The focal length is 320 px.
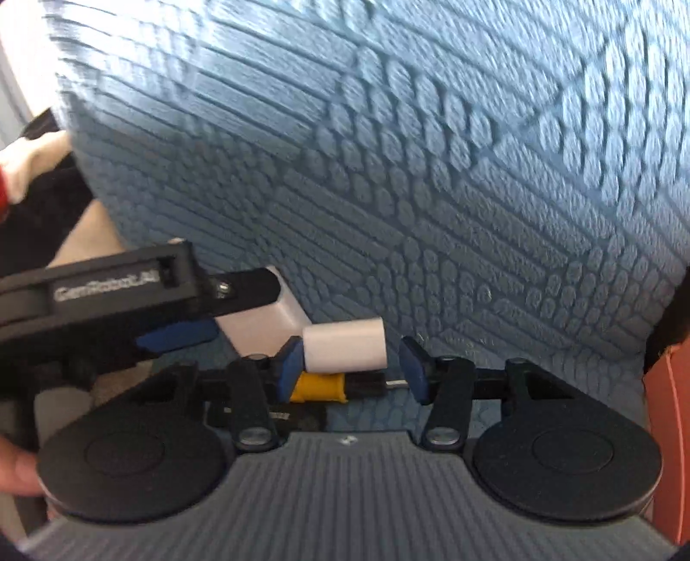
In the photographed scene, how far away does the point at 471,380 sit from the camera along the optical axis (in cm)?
7.9

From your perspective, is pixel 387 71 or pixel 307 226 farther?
pixel 307 226

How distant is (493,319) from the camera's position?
15.5 centimetres

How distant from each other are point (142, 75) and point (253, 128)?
2.79 inches

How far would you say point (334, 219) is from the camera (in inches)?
5.83

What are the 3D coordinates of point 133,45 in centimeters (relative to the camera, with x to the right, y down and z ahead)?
(-10.4, -10.7, 9.8)

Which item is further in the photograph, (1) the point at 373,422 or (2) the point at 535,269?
(1) the point at 373,422

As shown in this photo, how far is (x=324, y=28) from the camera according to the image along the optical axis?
86 millimetres

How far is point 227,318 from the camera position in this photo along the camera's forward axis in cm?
19.1

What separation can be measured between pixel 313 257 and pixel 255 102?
0.086 meters

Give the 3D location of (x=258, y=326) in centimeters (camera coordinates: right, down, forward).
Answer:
(-5.7, 3.6, 18.9)

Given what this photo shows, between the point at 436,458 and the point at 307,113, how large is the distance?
11.8 centimetres

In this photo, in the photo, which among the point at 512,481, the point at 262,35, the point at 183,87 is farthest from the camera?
the point at 183,87

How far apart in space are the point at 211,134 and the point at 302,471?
0.140 metres

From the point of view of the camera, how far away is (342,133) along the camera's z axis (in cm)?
11.5

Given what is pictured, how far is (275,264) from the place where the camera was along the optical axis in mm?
184

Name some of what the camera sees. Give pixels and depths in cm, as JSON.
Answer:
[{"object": "small plug", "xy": [344, 351], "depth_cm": 15.6}]

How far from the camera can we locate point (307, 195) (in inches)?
5.61
